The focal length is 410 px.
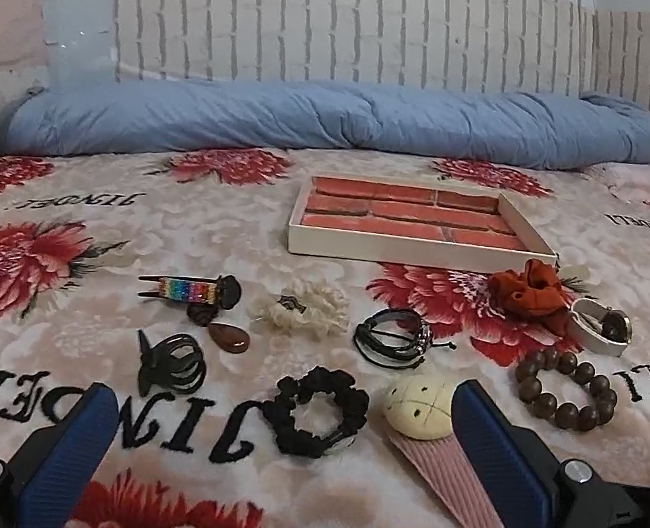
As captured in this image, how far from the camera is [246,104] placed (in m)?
0.892

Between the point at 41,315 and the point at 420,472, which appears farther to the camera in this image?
the point at 41,315

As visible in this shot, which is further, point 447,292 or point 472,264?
point 472,264

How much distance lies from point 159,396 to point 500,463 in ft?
0.773

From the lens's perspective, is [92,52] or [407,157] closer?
[407,157]

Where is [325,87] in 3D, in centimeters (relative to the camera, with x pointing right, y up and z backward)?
(1.0, 46.8, -101.0)

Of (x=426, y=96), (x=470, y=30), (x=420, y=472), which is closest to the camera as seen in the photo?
(x=420, y=472)

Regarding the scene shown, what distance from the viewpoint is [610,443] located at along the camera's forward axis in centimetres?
22.8

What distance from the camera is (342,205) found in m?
0.610

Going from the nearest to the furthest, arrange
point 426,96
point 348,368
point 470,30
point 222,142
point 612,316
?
point 348,368, point 612,316, point 222,142, point 426,96, point 470,30

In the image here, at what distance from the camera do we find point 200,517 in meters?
0.179

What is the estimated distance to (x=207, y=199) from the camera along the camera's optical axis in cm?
59.6

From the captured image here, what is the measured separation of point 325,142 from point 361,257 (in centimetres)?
55.1

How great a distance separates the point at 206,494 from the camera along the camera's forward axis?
0.194 meters

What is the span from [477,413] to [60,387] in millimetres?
282

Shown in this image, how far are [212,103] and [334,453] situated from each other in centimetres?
86.7

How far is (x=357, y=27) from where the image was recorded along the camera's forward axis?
1185mm

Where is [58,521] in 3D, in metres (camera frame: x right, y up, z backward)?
(-0.056, -0.057, -0.061)

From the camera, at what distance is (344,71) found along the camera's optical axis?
49.40 inches

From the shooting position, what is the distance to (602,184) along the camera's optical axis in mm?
935

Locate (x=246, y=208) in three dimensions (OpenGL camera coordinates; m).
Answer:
(-0.112, 0.080, -0.572)

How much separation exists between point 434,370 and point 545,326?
157 millimetres

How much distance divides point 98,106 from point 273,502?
986 mm
